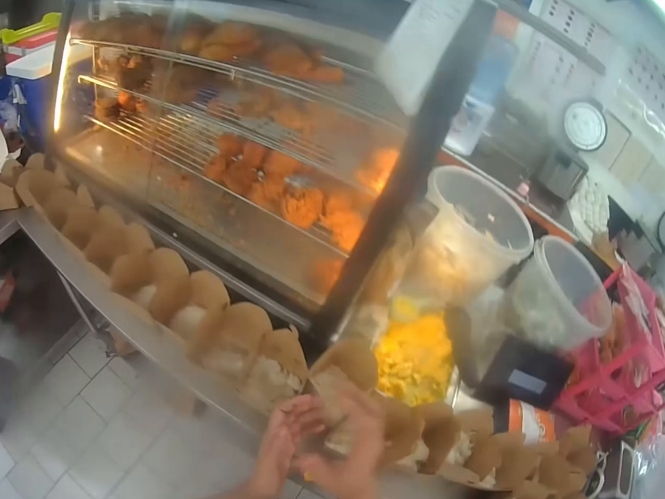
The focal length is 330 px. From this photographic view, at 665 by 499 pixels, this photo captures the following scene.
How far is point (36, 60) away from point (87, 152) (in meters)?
0.41

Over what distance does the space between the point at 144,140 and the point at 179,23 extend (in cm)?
35.0

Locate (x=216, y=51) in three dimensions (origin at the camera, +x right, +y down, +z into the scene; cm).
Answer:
(-18.0, -32.8, 44.2)

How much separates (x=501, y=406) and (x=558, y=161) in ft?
5.26

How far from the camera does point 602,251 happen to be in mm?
1446

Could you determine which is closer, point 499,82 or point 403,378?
point 403,378

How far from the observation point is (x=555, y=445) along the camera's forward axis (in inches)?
18.80

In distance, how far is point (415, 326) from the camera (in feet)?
2.25

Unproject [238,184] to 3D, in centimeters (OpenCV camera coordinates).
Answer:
(-16.9, -12.0, 56.9)

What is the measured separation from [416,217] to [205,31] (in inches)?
21.70

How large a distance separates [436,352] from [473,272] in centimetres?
19.4

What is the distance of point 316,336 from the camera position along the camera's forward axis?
514mm

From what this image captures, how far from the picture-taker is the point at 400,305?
71.7cm

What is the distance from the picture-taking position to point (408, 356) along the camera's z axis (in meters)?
0.64

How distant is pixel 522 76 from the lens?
56.95 inches

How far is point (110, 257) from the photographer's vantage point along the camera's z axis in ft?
1.67

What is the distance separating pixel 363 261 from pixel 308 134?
0.954 ft

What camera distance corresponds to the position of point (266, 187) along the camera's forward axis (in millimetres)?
570

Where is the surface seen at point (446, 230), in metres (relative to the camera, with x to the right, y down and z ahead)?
(0.270, -0.047, 0.743)
